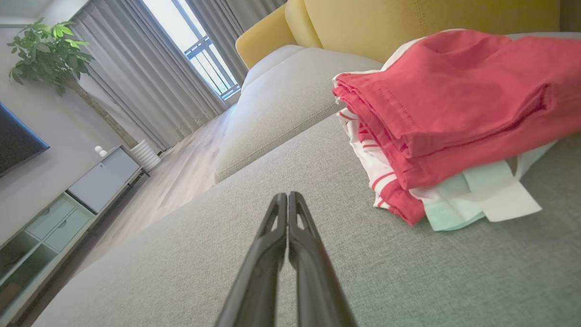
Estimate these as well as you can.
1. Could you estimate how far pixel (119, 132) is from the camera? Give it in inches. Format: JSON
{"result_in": 119.2}
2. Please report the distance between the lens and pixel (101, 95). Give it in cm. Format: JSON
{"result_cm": 329.1}
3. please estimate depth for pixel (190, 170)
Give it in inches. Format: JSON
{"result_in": 82.6}
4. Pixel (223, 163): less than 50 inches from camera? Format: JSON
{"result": true}
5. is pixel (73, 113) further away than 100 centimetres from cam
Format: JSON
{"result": true}
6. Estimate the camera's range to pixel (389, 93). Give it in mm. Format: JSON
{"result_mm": 183}
